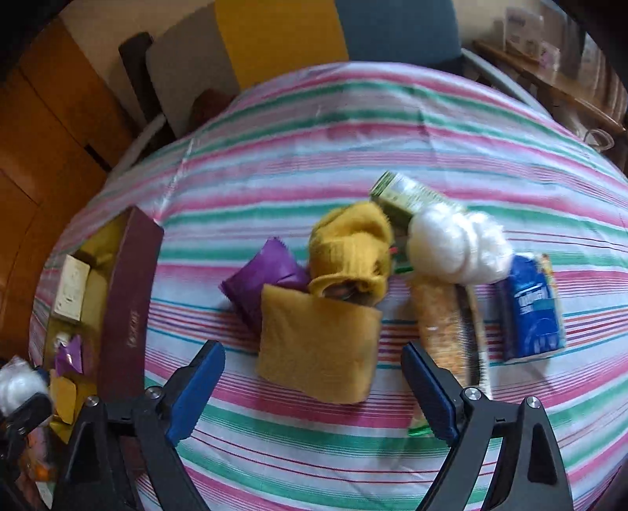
[request] How far from the camera would you say the folded yellow cloth located at 318,346 is?
A: 263 millimeters B: 175 millimeters C: 117 millimeters D: 396 millimeters
[reply] C
[request] quick q: the surface at 276,219 under 300 millimeters from the cam?
A: Yes B: No
[reply] A
[request] What is the direct line distance between the surface at 282,426 and the folded yellow cloth located at 318,346?
A: 70 millimeters B: 120 millimeters C: 41 millimeters
[reply] A
[request] So how far is the surface at 360,232 from the surface at 263,100?
A: 278 millimeters B: 171 millimeters
[reply] A
[request] Report the depth value at the surface at 364,314.
A: 29 millimeters B: 15 millimeters C: 113 millimeters D: 58 millimeters
[reply] C
